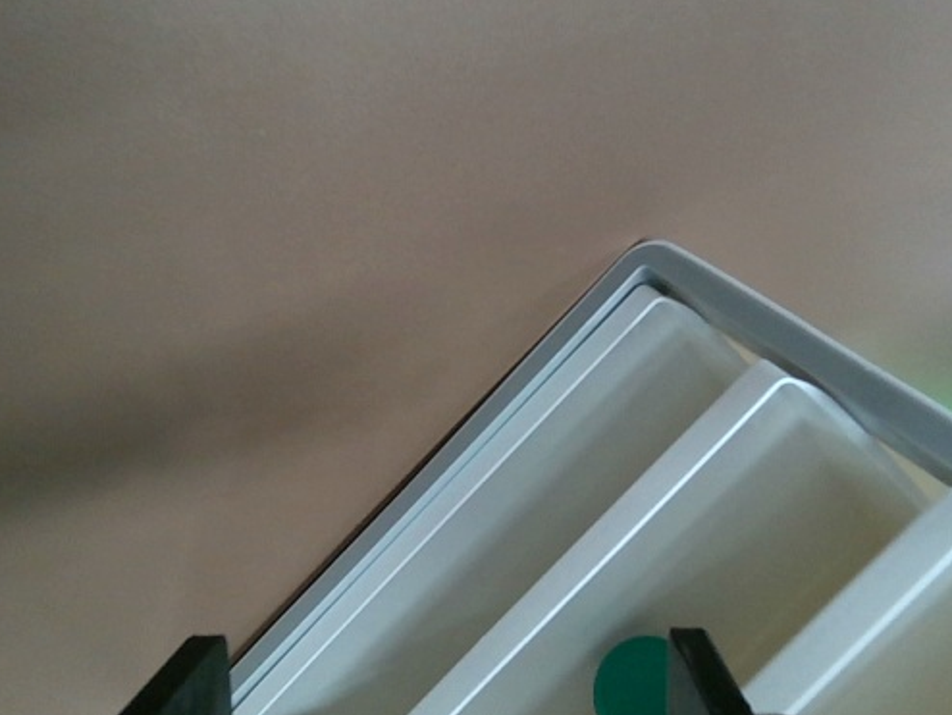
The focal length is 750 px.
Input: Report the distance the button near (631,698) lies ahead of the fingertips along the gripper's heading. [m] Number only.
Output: 0.089
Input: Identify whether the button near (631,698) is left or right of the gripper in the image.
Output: right
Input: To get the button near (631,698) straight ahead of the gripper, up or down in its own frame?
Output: down
